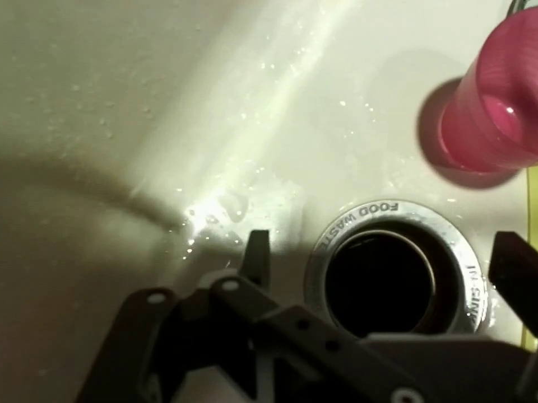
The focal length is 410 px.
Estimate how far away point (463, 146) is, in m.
0.24
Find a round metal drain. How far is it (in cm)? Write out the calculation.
Pixel: (394, 281)
Endpoints: (306, 271), (478, 264)
Apparent span = √((478 - 306)² + (271 - 264)²) = 172 px
True span ≈ 10.7 cm
Depth = focal length · true span / apparent span = 410 · 10.7 / 172 = 25.5 cm
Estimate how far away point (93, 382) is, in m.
0.08
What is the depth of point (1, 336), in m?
0.24
